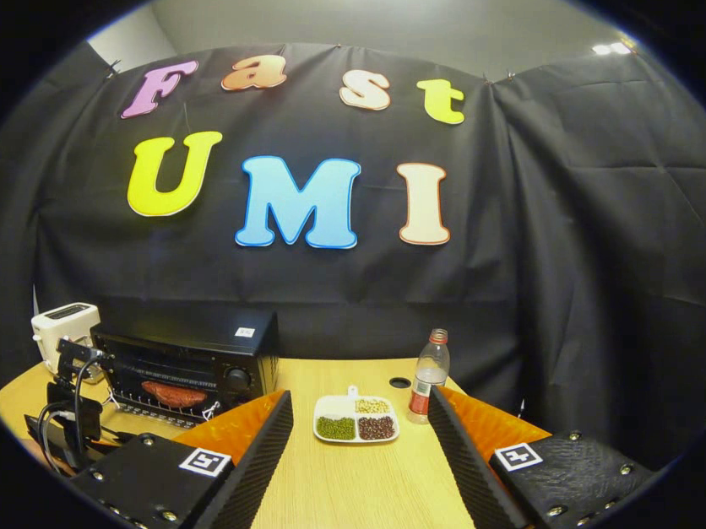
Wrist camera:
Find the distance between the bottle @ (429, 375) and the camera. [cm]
38.8 cm

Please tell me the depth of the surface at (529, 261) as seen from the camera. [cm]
72.5 cm

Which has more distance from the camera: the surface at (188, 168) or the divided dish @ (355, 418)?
the surface at (188, 168)

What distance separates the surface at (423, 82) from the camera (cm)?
75.4 cm

